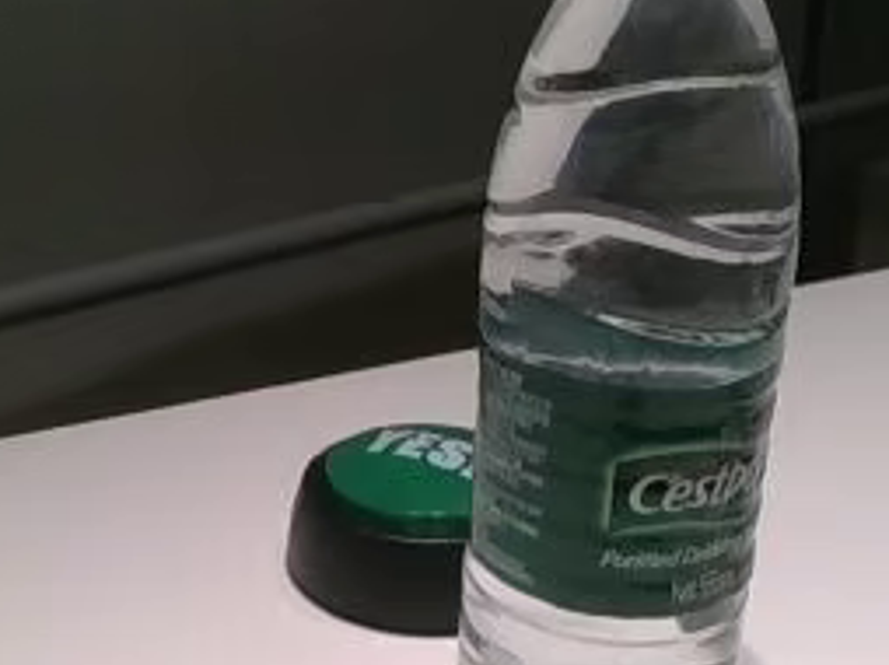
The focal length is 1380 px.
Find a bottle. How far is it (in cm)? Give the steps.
Pixel: (638, 257)
Opposite edges: (480, 312), (783, 340)
Size in the image = √((783 - 480)² + (340 - 312)²) = 304 px
True size ≈ 6.4 cm
Depth = focal length × true size / size in the image = 1380 × 6.4 / 304 = 29.1 cm
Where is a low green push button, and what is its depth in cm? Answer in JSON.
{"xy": [383, 512], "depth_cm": 40.9}
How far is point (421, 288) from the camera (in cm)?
123.9
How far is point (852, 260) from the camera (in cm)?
117.5
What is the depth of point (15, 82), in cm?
97.6
